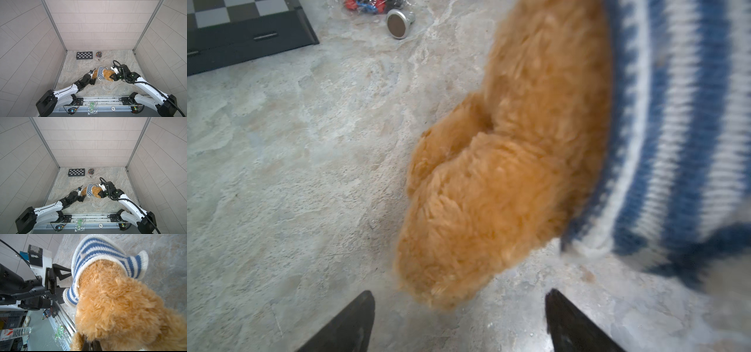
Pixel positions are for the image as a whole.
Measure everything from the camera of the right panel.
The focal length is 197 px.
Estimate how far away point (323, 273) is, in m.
0.155
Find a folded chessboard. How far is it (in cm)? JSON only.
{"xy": [247, 30], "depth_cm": 21.6}
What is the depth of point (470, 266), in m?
0.082
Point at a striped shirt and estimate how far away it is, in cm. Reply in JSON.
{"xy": [675, 122], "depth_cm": 4.9}
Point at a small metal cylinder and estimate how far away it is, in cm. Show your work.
Pixel: (398, 24)
Opposite edges: (386, 21), (410, 26)
Size in the image = √((410 - 386)² + (26 - 21)²) = 25 px
Actual size ≈ 3.1 cm
Distance = focal length · actual size / size in the image = 197 · 3.1 / 25 = 24.4 cm
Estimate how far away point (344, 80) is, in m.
0.236
